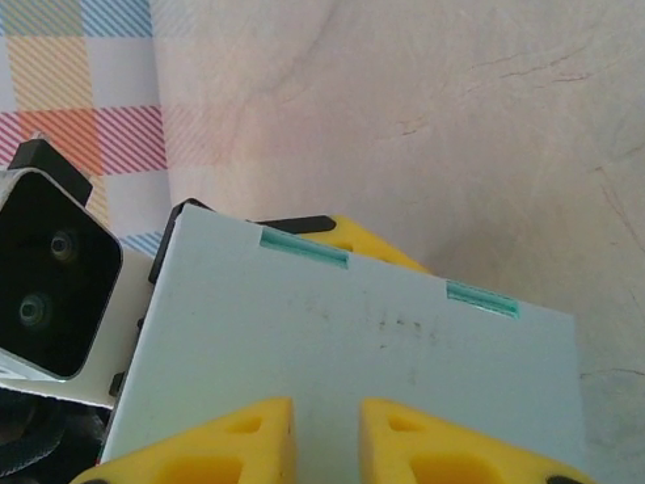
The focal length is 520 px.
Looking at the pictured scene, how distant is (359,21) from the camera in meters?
0.22

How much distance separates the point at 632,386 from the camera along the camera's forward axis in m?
0.13

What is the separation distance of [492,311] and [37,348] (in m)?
0.11

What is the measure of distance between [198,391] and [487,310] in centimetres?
6.6

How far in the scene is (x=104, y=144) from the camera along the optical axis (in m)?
0.67

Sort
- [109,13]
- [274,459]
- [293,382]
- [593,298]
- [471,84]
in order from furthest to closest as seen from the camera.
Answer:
[109,13]
[471,84]
[593,298]
[293,382]
[274,459]

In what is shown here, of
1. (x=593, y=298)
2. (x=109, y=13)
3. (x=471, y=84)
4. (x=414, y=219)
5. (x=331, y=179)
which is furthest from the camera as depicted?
(x=109, y=13)

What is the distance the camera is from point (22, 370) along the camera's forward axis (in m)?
0.12

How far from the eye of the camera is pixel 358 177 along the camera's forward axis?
0.24 meters

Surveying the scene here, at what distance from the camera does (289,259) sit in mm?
108

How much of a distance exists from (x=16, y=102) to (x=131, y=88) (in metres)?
0.14

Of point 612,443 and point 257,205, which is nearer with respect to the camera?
point 612,443

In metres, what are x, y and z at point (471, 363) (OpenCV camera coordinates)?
(0.032, 0.026, 0.112)

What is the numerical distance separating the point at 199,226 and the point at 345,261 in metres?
0.03

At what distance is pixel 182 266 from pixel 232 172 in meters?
0.32

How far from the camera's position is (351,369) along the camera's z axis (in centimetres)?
10.3

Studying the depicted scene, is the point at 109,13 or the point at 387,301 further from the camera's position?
the point at 109,13

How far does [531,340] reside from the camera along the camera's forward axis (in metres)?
0.12

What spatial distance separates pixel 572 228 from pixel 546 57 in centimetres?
4.7

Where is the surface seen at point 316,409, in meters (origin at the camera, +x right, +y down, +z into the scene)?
(-0.001, 0.032, 0.099)

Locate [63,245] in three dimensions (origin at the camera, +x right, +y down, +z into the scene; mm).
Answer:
(-66, 1, 130)

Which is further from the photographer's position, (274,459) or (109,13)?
(109,13)

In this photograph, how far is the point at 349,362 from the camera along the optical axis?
10.3cm
